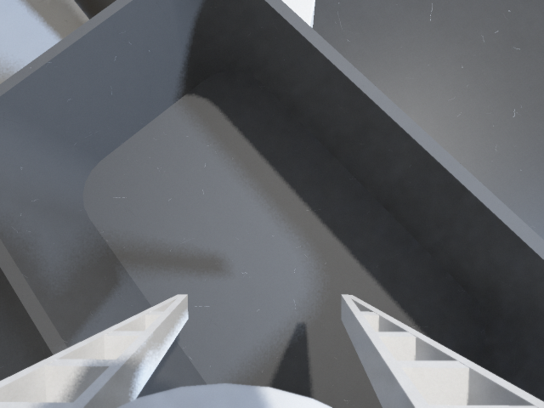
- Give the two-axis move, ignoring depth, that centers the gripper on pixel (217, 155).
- Move the gripper 3.8 centimeters left and 8.0 centimeters up.
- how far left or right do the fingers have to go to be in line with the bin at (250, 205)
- It's 1.3 centimeters left.
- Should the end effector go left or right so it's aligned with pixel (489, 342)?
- Right.
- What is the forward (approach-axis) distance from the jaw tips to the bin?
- Approximately 7.0 centimeters.
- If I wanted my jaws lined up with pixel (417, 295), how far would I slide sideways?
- Probably 9.5 centimeters right.
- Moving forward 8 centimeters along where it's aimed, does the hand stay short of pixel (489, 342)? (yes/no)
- no
